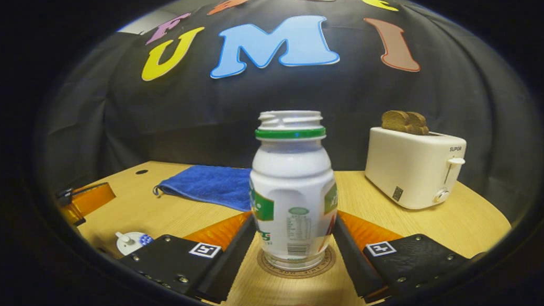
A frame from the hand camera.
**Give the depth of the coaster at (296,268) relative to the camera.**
From the lens, the coaster at (296,268) is about 11.3 cm away.

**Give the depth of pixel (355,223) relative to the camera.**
From the lens, pixel (355,223) is about 9.9 cm away.

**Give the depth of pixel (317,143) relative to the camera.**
From the lens, pixel (317,143) is about 9.6 cm away.

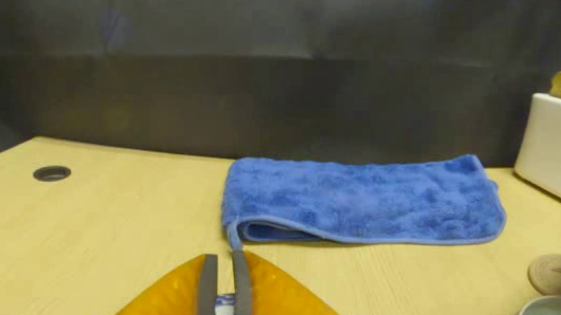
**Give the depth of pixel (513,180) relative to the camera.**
From the lens, pixel (513,180) is about 55.2 cm away.

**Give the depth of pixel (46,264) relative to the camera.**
From the lens, pixel (46,264) is about 26.0 cm away.

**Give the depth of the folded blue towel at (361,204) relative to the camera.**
From the lens, the folded blue towel at (361,204) is about 41.3 cm away.

